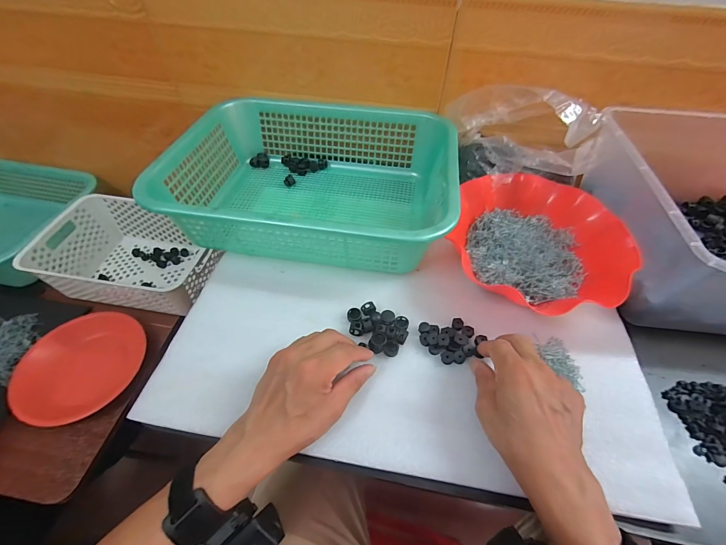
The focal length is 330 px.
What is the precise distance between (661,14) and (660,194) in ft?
0.790

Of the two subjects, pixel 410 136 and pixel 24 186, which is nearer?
pixel 410 136

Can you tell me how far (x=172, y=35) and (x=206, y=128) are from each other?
0.154 meters

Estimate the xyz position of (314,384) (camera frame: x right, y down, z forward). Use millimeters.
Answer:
(-41, 95, 281)

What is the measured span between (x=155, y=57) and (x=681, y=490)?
882mm

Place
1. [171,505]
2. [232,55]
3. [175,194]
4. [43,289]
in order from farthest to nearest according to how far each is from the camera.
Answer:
[43,289]
[232,55]
[175,194]
[171,505]

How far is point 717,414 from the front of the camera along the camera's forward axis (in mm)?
333

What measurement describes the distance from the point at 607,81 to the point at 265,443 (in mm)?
615

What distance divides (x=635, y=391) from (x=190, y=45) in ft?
2.470

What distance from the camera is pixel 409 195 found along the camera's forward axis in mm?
545

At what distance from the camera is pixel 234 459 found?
10.79 inches

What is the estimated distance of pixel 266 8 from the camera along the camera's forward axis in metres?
0.477

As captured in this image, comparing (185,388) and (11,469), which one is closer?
(185,388)

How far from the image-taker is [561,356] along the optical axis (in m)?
0.361

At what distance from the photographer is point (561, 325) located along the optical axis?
1.263 feet

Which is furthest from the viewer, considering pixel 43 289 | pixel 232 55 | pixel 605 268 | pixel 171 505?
pixel 43 289

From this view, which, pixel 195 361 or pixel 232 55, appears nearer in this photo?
pixel 195 361

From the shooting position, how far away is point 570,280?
41.3 cm

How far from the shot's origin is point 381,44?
18.95 inches

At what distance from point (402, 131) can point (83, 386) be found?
67.6 cm

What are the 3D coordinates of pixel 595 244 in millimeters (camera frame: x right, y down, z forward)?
(301, -36, 428)

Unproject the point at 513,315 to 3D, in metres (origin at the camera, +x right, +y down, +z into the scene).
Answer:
(0.180, 0.051, 0.393)

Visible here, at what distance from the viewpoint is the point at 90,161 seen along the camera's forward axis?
95.1 centimetres
